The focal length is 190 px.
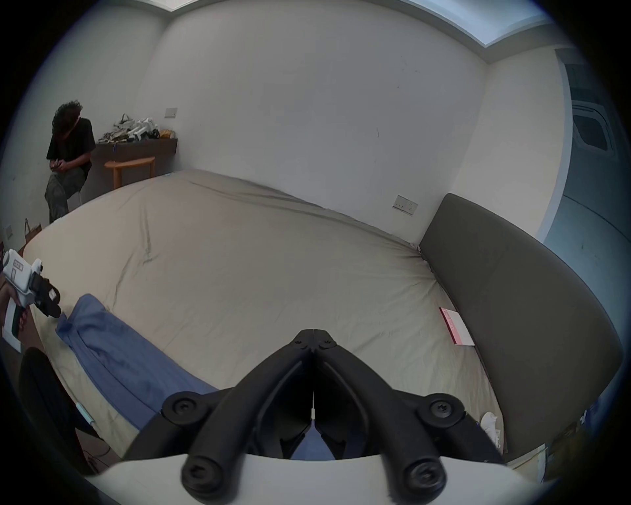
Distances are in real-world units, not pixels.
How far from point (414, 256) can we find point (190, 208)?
134.5 centimetres

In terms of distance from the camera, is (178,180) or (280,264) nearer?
(280,264)

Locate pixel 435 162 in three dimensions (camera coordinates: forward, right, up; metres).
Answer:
(1.053, 0.861, 0.649)

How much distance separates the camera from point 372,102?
0.937 meters

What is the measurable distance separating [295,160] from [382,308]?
1.101m

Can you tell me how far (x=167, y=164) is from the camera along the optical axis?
4.219 ft

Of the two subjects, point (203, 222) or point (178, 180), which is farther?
point (178, 180)

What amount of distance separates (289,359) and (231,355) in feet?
1.095

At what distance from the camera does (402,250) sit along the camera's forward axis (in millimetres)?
1149

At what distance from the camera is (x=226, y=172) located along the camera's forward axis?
1.295 meters

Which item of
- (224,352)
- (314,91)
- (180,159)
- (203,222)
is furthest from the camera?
(180,159)

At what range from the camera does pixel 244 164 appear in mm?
1252

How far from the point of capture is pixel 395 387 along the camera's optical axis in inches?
14.00

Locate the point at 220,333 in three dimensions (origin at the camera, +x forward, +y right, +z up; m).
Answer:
(0.351, -0.210, -0.178)

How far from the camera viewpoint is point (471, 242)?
76.5cm

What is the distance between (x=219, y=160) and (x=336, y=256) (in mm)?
1232

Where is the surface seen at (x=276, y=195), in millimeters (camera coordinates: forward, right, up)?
(1211, -269, 392)

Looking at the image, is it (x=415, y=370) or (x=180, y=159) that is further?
(x=180, y=159)

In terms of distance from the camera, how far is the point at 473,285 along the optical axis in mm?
682

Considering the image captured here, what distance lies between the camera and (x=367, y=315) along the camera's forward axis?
0.552 metres

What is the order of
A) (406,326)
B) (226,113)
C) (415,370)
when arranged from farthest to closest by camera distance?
(226,113) > (406,326) > (415,370)

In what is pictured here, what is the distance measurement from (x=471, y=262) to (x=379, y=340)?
2.269ft

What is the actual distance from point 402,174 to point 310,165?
0.653 meters
